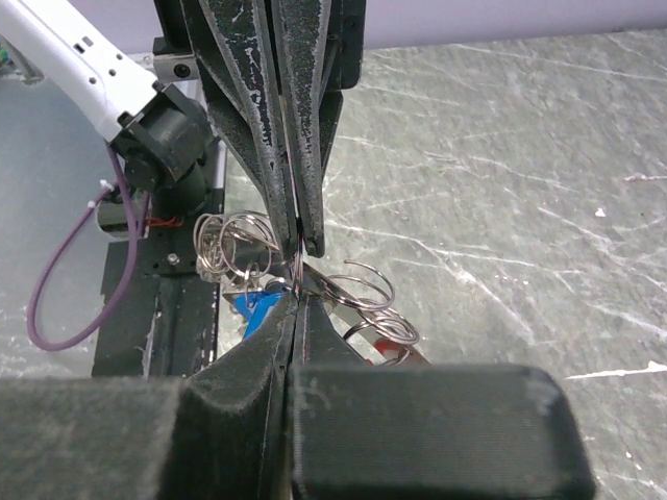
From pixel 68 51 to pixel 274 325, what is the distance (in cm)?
37.4

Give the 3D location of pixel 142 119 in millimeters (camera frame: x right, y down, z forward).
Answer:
(-173, -118, 402)

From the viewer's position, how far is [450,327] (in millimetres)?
455

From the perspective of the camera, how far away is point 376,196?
0.539 meters

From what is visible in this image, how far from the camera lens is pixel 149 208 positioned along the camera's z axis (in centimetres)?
50.7

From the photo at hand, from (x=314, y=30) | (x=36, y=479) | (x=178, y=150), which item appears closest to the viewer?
(x=36, y=479)

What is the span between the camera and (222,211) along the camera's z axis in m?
0.530

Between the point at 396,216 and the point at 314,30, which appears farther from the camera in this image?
the point at 396,216

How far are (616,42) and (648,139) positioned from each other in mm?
200

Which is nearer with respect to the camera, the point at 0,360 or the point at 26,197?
the point at 0,360

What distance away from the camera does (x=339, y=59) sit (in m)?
0.163

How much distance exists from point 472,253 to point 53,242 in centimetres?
47.4

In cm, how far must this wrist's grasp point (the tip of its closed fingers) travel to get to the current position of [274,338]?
4.8

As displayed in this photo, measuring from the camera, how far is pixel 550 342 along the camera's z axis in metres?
0.447

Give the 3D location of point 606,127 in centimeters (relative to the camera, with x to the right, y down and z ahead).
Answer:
(35.3, -15.9, 59.2)

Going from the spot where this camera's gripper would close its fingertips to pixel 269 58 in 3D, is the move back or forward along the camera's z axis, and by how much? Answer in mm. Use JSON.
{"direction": "back", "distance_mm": 32}

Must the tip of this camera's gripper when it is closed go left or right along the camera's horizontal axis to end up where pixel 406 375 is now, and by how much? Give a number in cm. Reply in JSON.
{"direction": "right", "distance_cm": 1.6}

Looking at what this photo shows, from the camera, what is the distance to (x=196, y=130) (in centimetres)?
42.9

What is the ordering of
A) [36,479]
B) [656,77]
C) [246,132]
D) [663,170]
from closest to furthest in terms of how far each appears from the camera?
1. [36,479]
2. [246,132]
3. [663,170]
4. [656,77]

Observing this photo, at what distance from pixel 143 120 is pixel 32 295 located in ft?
0.767

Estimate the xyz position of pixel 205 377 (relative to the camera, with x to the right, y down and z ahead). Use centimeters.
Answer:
(-2.2, 2.2, 7.8)

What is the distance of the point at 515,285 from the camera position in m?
0.478

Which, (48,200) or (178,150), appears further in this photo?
(48,200)

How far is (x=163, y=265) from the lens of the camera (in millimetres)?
484

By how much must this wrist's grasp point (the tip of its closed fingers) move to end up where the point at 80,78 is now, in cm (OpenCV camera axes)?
(-20.3, -16.3, 22.3)

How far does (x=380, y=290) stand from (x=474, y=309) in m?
0.097
